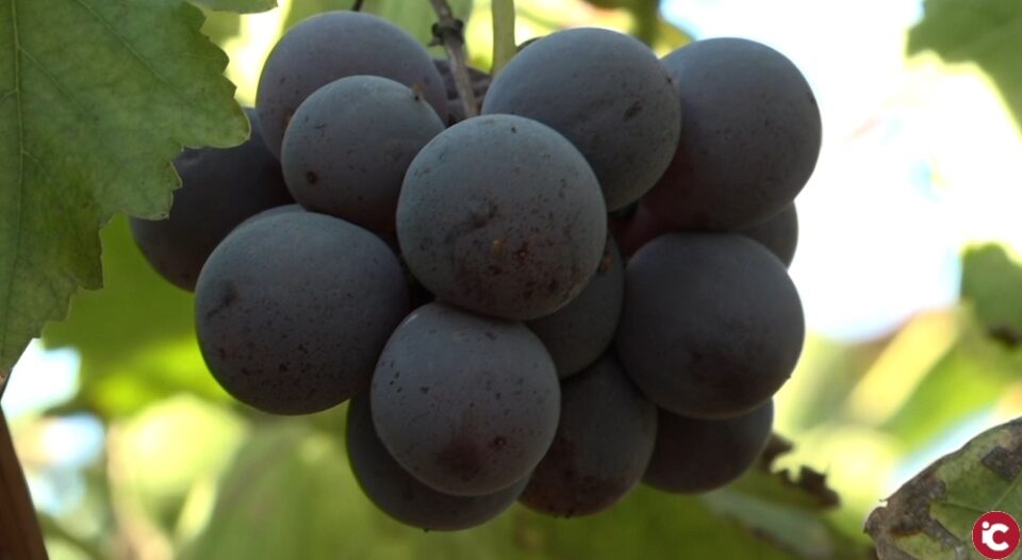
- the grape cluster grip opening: 6 cm
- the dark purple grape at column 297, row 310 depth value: 20 cm
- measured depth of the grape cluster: 20 cm
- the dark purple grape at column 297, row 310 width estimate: 2 cm
